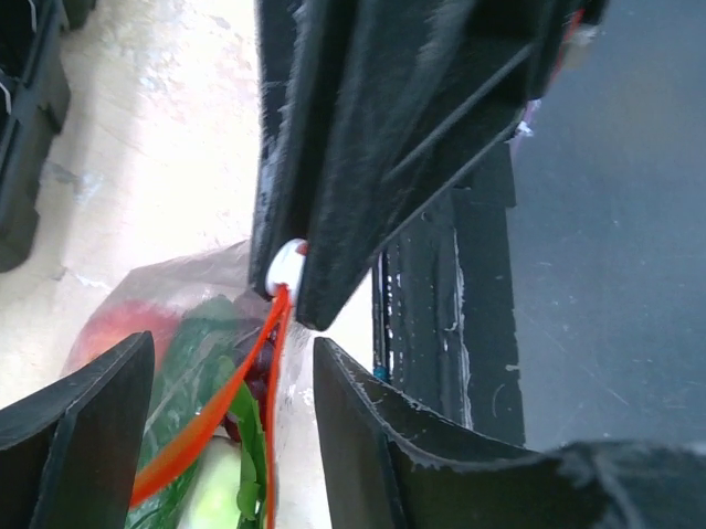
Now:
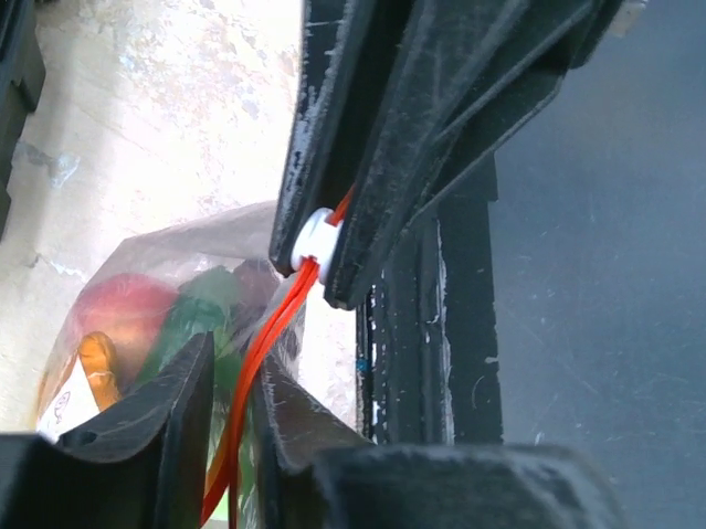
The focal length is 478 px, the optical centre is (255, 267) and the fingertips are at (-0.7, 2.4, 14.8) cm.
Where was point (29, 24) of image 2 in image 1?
[54, 52]
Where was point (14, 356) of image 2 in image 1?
[42, 364]
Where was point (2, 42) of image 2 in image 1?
[30, 70]
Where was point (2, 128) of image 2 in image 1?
[30, 150]
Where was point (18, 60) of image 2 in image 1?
[44, 85]
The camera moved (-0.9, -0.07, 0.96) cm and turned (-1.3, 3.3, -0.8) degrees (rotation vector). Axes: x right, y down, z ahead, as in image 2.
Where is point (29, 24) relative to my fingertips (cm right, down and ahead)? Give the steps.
Match in image 1: (54, 52)
Lens distortion: small
With the camera's turn undone = (54, 52) rotated by (1.3, -3.3, 0.8) degrees = (22, 30)
Disparity in x = 22 − 29 = -7 px, too small to triangulate
Depth ≈ 29.9 cm
Right of the camera ≈ -14.4 cm
Down from the camera ≈ -15.4 cm
Offset = (right, down, depth) − fingertips = (-14.4, -15.4, 29.9) − (-0.7, 2.4, 14.8) = (-13.7, -17.8, 15.1) cm
Between the fingers? no
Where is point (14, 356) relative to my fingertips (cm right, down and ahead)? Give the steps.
Match in image 1: (42, 364)
Lens distortion: small
With the camera's turn undone = (42, 364) rotated by (1.3, -3.3, 0.8) degrees = (8, 352)
Disparity in x = 8 − 14 = -6 px, too small to triangulate
Depth ≈ 33.9 cm
Right of the camera = (x − centre x) × depth ÷ focal length = (14 − 255) × 33.9 ÷ 478 = -17.1 cm
Down from the camera = (y − centre y) × depth ÷ focal length = (356 − 267) × 33.9 ÷ 478 = 6.3 cm
Offset = (right, down, depth) − fingertips = (-17.1, 6.3, 33.9) − (-0.7, 2.4, 14.8) = (-16.4, 3.9, 19.1) cm
Between the fingers? no
